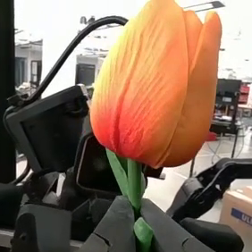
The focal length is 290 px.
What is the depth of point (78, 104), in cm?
24.6
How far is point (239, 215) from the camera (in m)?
2.975
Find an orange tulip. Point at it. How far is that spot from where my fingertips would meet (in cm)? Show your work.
Where the fingertips would meet: pixel (137, 213), depth: about 11.0 cm
Orange tulip: pixel (158, 85), depth: about 8.2 cm
Ahead = object depth - fingertip depth = 8.2 - 11.0 = -2.8 cm
Right of the fingertips: about 0.3 cm
Down from the fingertips: about -4.1 cm
Total distance = sqrt(ahead^2 + right^2 + down^2) = sqrt((-2.8)^2 + 0.3^2 + (-4.1)^2) = 5.0 cm
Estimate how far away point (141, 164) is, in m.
0.097
